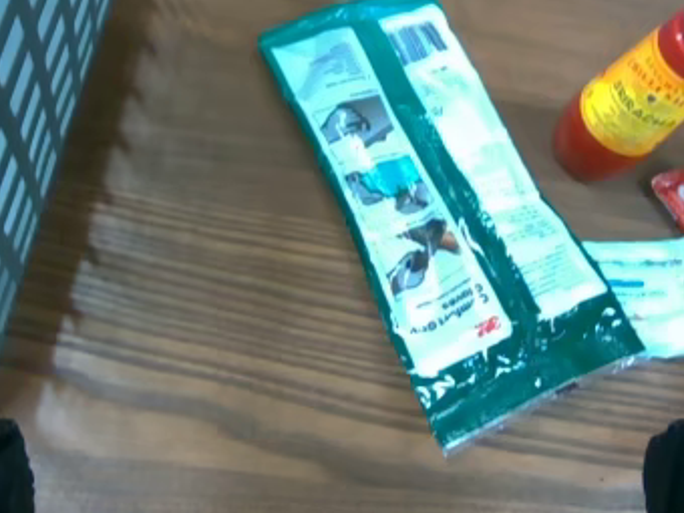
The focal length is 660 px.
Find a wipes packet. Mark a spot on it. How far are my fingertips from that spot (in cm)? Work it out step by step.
Where the fingertips would meet: at (342, 453), depth ≈ 9.5 cm
Wipes packet: at (503, 318), depth ≈ 37.7 cm
Forward = object depth − fingertip depth = 37.7 − 9.5 = 28.2 cm
Right of the fingertips ≈ 9.0 cm
Down from the fingertips ≈ 2.2 cm
Straight-line distance = √(forward² + right² + down²) = √(28.2² + 9.0² + 2.2²) = 29.7 cm
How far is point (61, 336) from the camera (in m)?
0.363
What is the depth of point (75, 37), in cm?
34.6
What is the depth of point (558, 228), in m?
0.410
